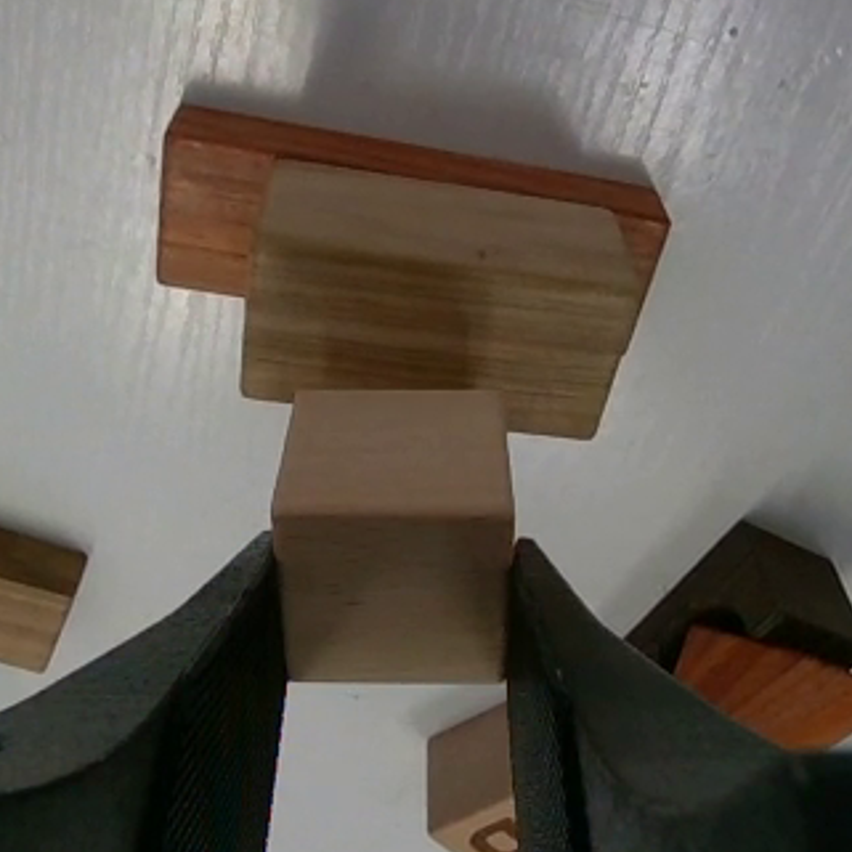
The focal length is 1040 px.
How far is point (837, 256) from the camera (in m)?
0.203
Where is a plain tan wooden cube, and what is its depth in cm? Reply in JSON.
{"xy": [394, 502], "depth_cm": 12.9}
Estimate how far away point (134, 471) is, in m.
0.233
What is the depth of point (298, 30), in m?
0.175
